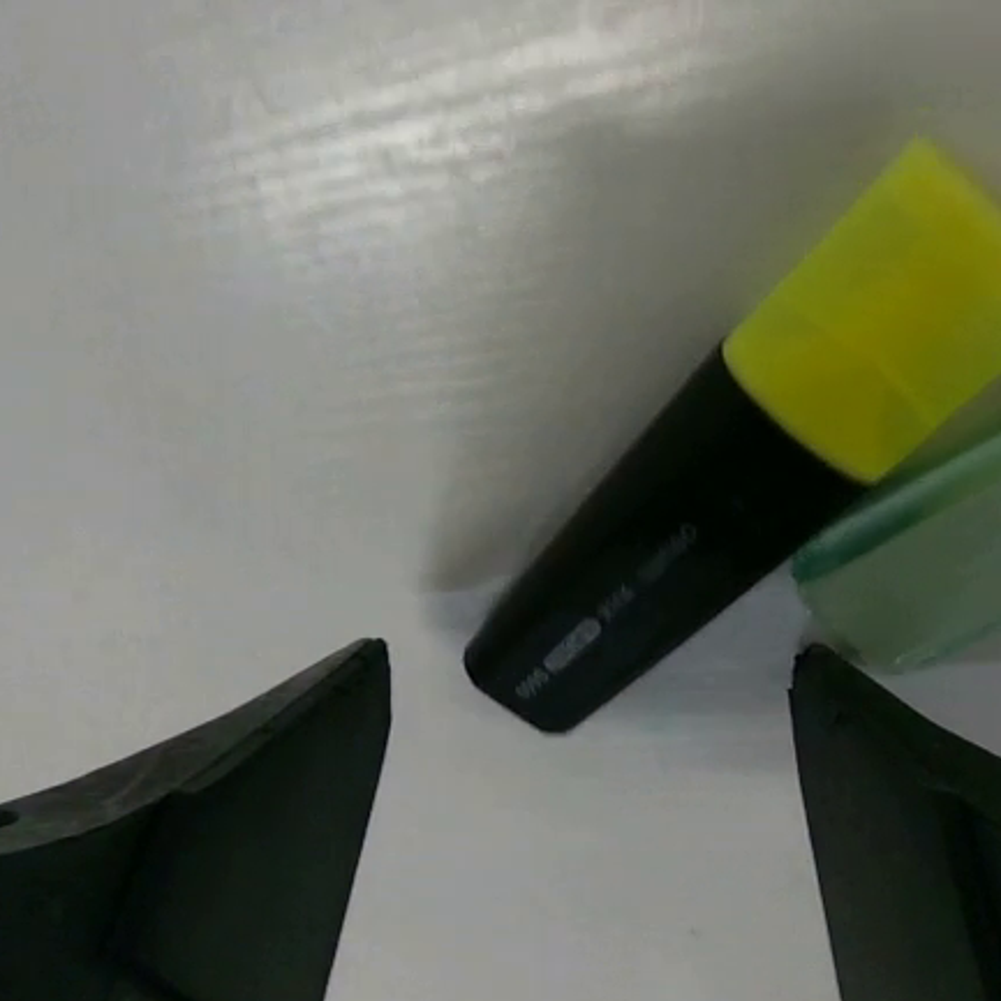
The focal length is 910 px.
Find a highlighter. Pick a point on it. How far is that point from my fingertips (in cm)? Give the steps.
Where the fingertips would meet: pixel (588, 665), depth: about 14.9 cm
Highlighter: pixel (923, 290), depth: about 10.0 cm
Forward = object depth - fingertip depth = 10.0 - 14.9 = -4.9 cm
Right of the fingertips: about 3.9 cm
Down from the fingertips: about -4.8 cm
Total distance = sqrt(forward^2 + right^2 + down^2) = sqrt((-4.9)^2 + 3.9^2 + (-4.8)^2) = 7.9 cm
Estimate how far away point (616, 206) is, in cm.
11.4
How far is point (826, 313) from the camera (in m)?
0.104
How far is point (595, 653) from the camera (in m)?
0.139
